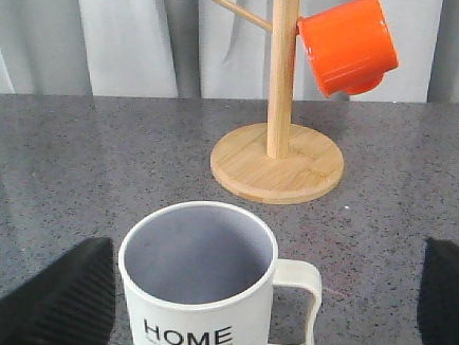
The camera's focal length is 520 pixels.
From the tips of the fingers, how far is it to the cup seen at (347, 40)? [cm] 33.4 centimetres.
